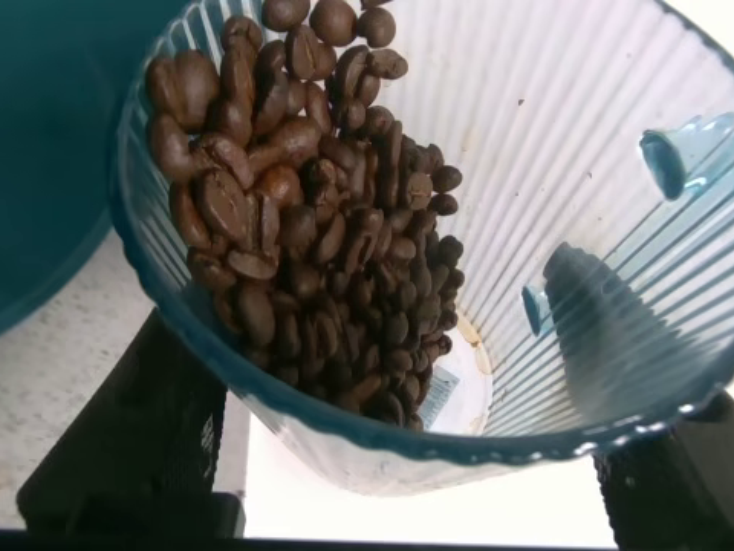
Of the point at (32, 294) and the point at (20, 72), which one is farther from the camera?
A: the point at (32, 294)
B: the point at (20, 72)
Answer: B
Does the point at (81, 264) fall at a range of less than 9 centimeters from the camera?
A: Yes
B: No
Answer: B
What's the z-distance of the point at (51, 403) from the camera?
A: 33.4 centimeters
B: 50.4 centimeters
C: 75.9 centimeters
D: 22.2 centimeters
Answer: D
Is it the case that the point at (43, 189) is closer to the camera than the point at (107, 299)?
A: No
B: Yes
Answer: B
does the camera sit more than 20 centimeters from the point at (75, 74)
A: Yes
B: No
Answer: B
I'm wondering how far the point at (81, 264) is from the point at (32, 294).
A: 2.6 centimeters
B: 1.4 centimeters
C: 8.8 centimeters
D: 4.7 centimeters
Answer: B
